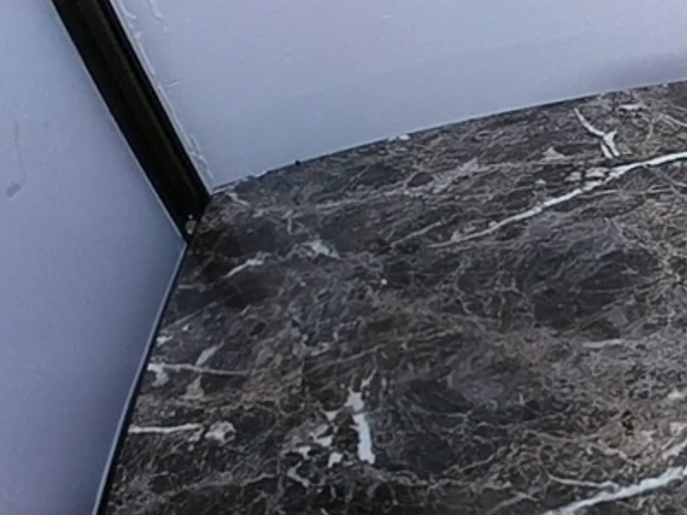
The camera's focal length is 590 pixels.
Could you estimate how far the surface at column 499, row 496 is from the camera?
[A] 105 mm [B] 197 mm
Answer:
[B]
Could you estimate how far the surface at column 658, row 279 is from the camera?
[A] 68 mm [B] 247 mm [C] 130 mm
Answer:
[B]
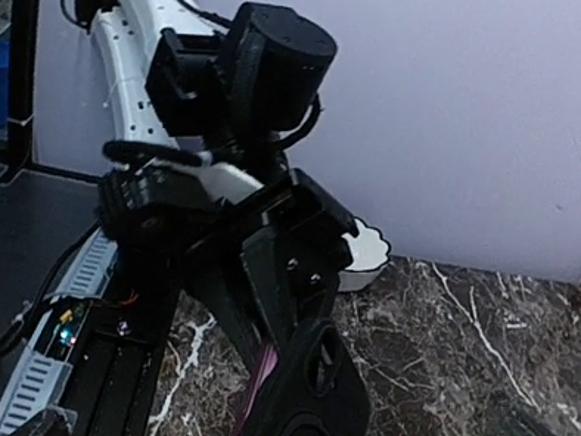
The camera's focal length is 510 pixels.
Could you estimate how far the surface at column 173, row 401 is from the camera?
[A] 430 mm [B] 836 mm
Answer:
[A]
Could you estimate how far the surface at column 341, row 192 is from the camera?
[A] 1167 mm [B] 485 mm [C] 753 mm [D] 1810 mm
Answer:
[C]
